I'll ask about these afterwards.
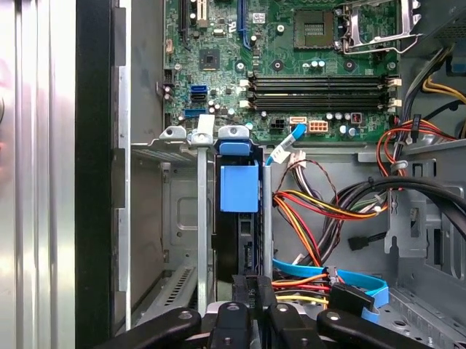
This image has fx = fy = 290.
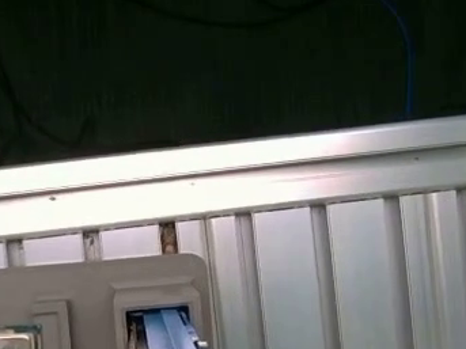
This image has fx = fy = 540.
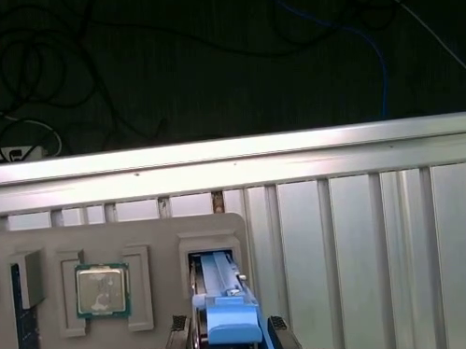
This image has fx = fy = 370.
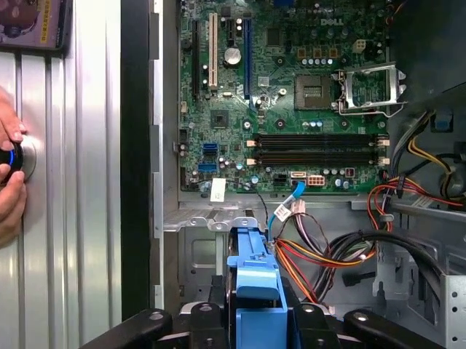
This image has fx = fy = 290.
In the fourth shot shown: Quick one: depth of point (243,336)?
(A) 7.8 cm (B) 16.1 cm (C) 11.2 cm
C

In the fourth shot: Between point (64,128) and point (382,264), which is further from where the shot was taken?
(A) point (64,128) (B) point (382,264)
A

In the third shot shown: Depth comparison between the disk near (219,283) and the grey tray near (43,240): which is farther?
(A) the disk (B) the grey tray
B

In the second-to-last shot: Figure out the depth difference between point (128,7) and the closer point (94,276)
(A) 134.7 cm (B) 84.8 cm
B

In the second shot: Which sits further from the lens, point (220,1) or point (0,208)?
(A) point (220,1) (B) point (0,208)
A

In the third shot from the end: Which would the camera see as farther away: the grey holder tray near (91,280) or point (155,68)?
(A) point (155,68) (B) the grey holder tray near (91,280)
A

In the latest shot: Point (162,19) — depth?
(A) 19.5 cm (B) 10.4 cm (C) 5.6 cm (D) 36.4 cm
A

